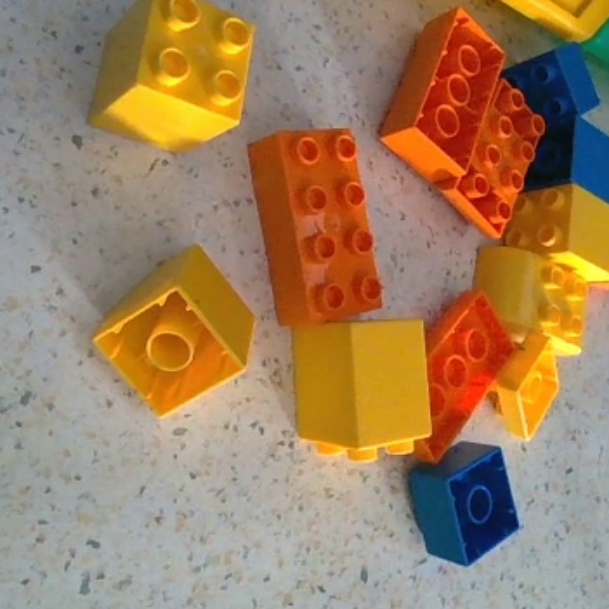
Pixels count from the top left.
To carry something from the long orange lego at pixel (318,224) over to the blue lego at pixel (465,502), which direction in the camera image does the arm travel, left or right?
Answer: right
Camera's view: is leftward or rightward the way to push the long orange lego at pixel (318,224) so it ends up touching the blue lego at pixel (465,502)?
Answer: rightward
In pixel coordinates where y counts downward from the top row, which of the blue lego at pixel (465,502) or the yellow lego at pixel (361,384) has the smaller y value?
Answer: the yellow lego
